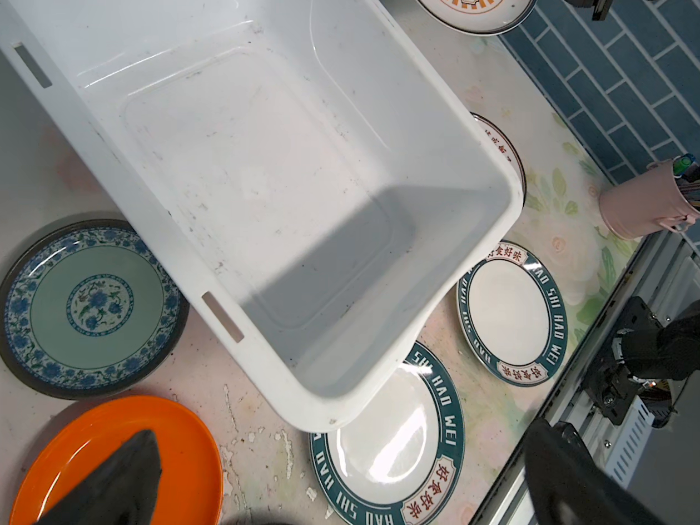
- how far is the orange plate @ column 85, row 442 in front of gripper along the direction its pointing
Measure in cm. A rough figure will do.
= 14
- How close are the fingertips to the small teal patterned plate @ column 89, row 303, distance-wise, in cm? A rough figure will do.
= 34
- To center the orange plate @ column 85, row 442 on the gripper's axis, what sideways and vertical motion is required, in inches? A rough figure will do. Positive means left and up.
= (8, -8)
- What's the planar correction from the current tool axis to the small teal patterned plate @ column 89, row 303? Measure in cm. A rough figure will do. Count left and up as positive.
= (23, -13)
